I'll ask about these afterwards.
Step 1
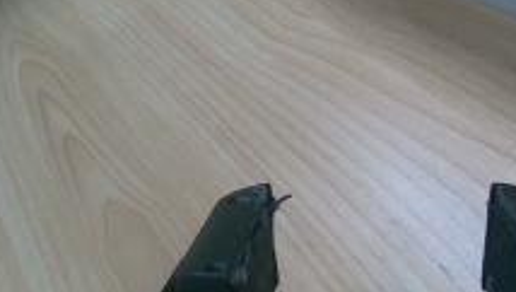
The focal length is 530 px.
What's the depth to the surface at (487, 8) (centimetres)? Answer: 21.9 cm.
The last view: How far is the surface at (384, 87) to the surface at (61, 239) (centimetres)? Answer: 15.6 cm.
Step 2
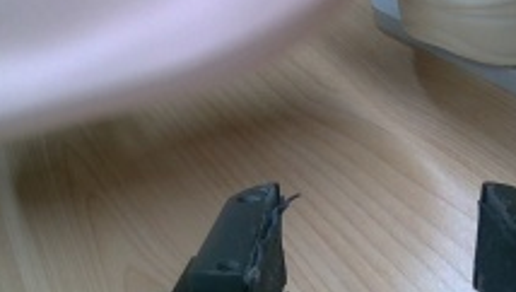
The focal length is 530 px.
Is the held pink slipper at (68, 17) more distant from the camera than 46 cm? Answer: Nope.
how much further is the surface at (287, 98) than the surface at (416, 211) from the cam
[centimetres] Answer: 7.2 cm.
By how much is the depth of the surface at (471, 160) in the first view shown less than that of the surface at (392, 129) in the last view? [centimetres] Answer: 5.5 cm.
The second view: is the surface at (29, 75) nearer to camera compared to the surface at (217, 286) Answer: Nope.
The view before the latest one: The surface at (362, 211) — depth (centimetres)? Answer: 18.7 cm.
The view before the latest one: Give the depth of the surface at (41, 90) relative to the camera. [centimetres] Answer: 32.1 cm.
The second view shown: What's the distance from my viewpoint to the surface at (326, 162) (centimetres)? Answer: 23.7 cm.
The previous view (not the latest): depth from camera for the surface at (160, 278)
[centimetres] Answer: 20.8 cm.
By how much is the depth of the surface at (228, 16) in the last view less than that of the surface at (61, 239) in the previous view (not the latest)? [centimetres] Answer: 4.7 cm.
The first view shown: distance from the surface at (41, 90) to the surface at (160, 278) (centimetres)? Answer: 16.2 cm.
